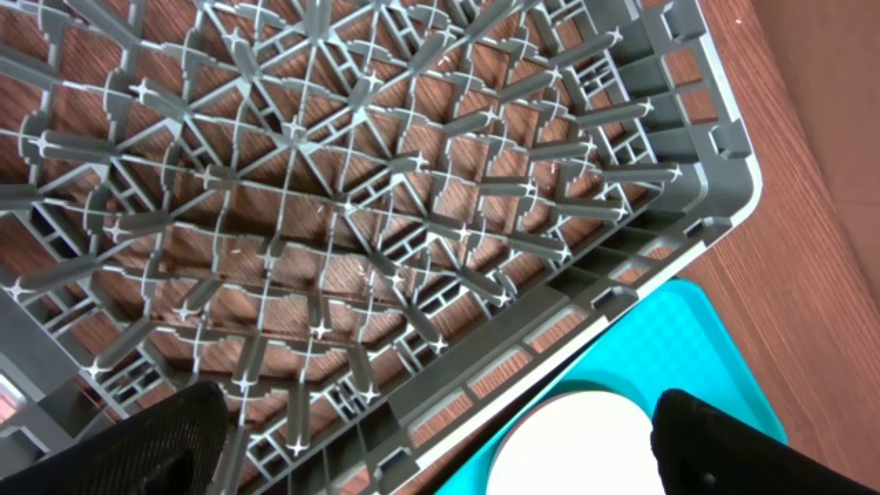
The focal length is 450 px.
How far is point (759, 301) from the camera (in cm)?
49.1
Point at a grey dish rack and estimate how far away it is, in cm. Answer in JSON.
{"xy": [634, 145], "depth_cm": 39.4}
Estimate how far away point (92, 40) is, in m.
0.286
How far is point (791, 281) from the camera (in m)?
0.502
